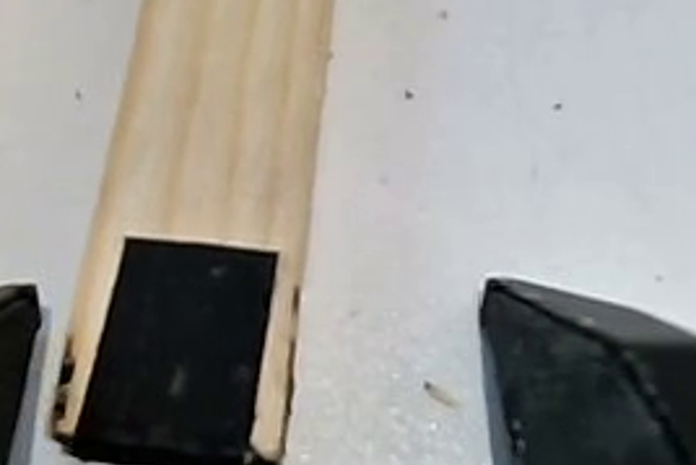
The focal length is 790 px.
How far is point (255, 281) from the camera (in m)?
0.09
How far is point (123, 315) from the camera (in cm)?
9.2
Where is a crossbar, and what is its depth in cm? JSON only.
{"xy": [222, 50], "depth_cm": 10.6}
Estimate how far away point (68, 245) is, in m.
0.11
